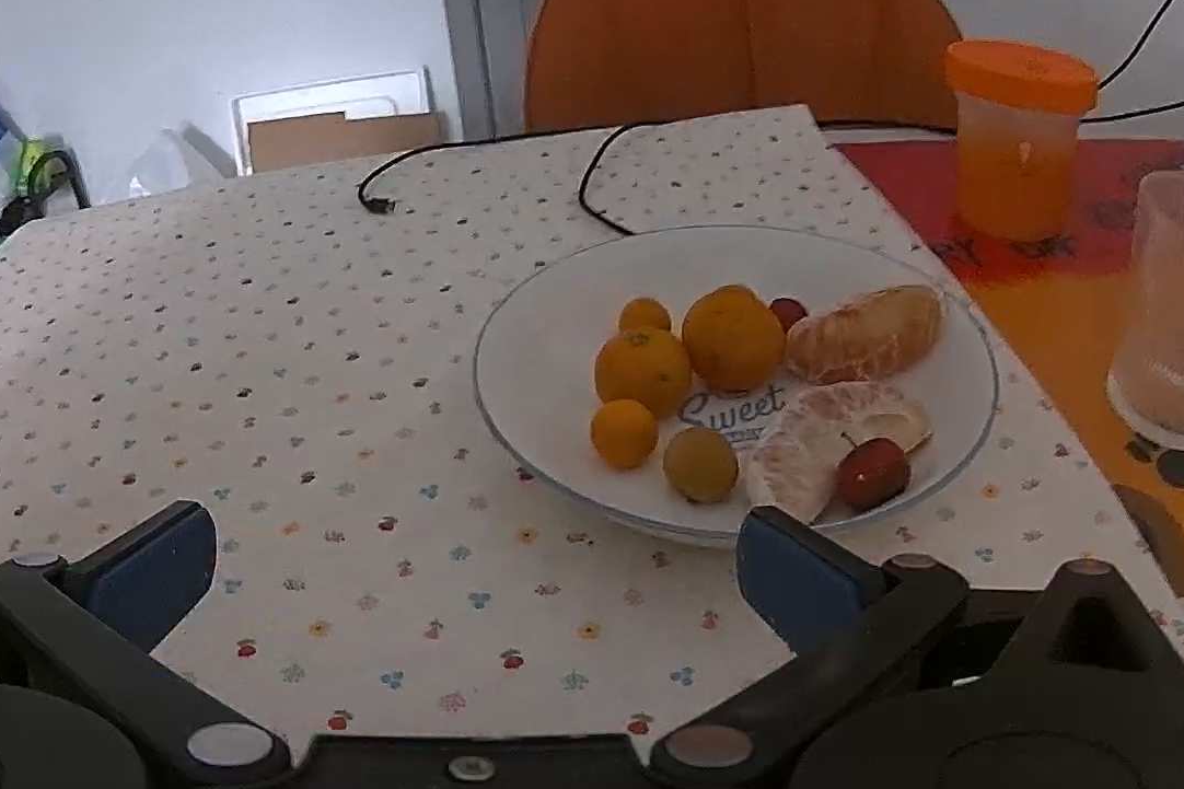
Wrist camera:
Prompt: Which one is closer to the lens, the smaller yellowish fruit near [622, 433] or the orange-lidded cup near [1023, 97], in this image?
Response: the smaller yellowish fruit

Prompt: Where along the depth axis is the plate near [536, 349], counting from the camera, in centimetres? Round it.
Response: 34 centimetres

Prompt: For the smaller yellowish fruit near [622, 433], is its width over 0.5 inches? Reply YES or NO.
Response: YES

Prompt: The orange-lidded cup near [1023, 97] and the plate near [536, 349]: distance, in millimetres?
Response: 314 millimetres

